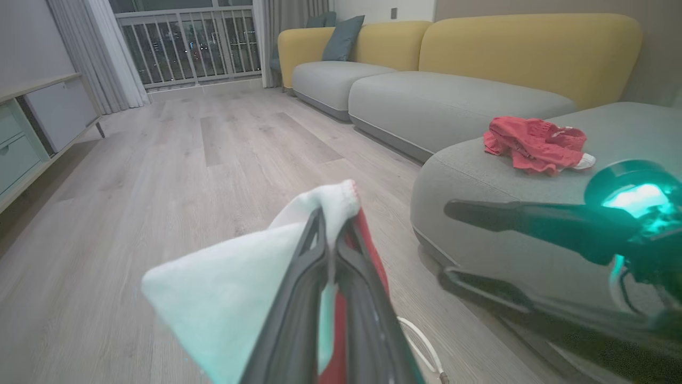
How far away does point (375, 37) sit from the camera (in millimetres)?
2364

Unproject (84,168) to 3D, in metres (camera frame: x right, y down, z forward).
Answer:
(-1.669, -0.092, 1.648)

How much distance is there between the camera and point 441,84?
4.477 ft

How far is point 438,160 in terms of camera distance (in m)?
0.67

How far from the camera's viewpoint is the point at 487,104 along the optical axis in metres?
1.02

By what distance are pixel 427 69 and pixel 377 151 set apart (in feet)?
2.85

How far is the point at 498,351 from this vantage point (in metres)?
0.57

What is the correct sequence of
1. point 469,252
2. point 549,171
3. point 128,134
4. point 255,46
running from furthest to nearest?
point 255,46, point 128,134, point 469,252, point 549,171

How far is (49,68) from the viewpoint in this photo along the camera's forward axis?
221.8 cm

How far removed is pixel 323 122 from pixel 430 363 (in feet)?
6.31

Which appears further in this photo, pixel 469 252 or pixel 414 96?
pixel 414 96

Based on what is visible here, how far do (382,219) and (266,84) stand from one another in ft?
11.31

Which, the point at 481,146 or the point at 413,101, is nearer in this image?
the point at 481,146

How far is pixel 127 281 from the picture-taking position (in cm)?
82.3

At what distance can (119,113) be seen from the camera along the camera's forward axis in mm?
2996

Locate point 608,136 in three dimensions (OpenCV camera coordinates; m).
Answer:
(0.693, -0.119, 0.630)

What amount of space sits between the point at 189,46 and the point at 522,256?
14.337ft

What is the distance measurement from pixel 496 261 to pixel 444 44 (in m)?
1.69

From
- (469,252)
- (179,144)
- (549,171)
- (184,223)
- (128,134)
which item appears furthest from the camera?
(128,134)

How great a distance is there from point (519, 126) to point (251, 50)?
4.24 m

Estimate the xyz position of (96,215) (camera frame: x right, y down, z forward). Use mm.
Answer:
(-1120, 153, 1163)

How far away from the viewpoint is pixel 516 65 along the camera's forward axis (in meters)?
1.36

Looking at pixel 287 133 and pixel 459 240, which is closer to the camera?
pixel 459 240
